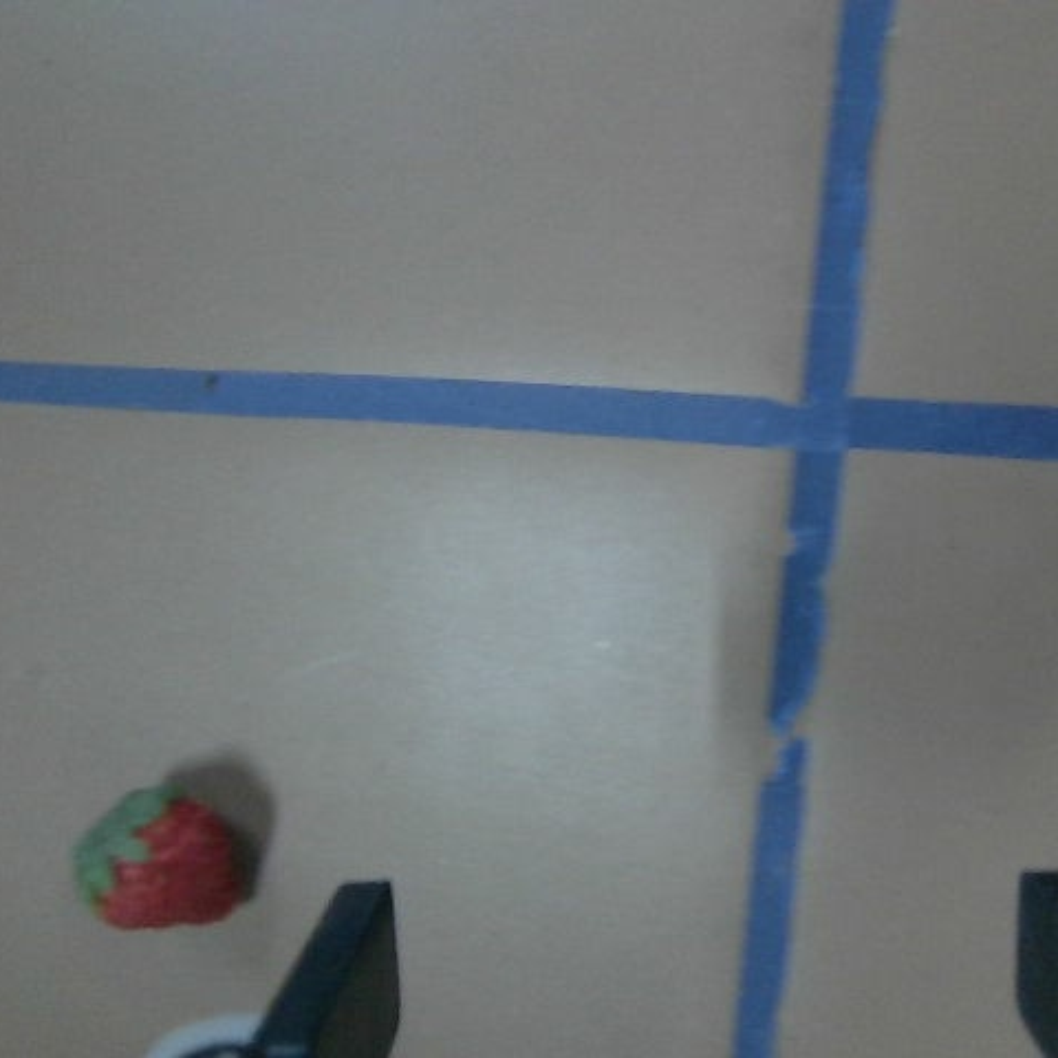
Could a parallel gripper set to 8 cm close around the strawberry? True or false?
true
